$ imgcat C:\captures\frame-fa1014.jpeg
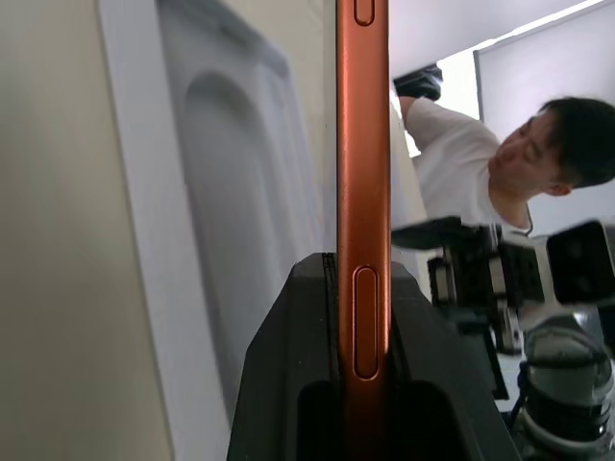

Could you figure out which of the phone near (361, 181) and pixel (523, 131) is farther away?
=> pixel (523, 131)
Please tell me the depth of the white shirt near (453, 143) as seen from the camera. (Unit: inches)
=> around 36.8 inches
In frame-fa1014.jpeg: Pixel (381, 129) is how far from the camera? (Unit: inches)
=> around 2.6 inches
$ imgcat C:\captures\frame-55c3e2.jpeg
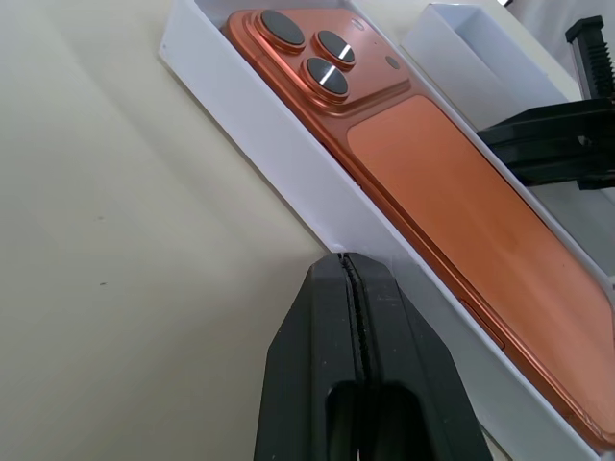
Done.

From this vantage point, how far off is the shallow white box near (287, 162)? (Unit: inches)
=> around 3.9 inches
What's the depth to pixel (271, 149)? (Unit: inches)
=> around 4.0 inches
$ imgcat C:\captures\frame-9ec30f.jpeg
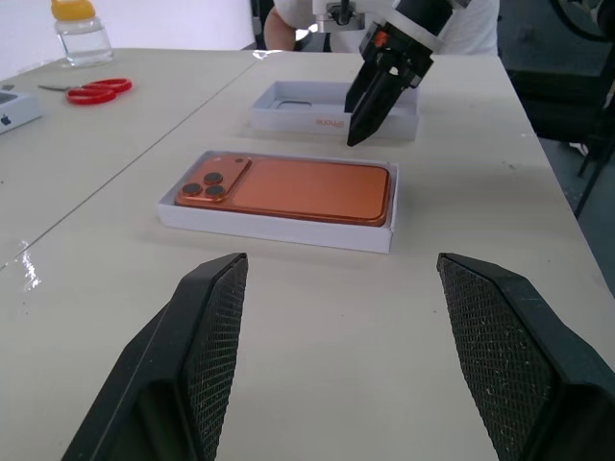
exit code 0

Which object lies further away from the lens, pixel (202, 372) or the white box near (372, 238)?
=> the white box near (372, 238)
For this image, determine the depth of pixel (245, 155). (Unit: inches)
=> around 13.4 inches
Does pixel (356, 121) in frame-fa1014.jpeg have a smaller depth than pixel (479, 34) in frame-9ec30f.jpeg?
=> yes
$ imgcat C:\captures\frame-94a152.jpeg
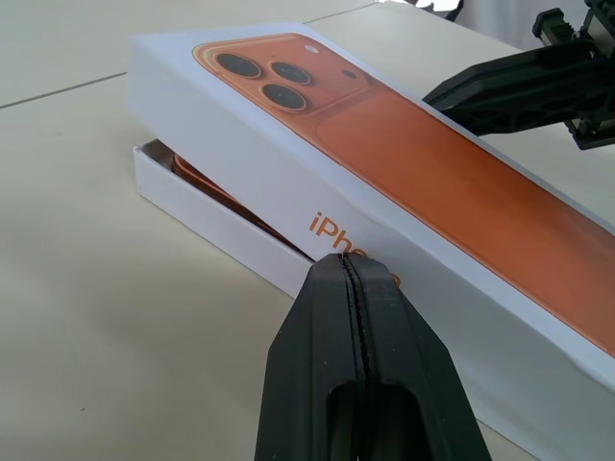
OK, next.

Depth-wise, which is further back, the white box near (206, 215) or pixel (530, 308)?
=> the white box near (206, 215)
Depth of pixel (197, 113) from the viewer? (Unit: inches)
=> around 4.3 inches
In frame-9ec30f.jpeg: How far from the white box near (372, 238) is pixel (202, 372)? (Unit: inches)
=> around 7.9 inches
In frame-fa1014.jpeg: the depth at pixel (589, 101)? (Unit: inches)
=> around 30.0 inches
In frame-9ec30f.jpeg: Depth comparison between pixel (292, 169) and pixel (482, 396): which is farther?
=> pixel (292, 169)
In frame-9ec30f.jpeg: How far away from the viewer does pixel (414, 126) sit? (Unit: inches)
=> around 15.1 inches
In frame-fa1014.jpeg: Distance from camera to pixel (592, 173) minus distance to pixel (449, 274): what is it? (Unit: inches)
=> around 21.0 inches
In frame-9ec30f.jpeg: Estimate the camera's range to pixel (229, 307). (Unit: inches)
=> around 3.3 inches
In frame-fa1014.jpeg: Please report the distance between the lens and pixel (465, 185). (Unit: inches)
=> around 35.6 inches
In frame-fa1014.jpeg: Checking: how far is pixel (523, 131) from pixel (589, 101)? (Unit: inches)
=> around 5.0 inches
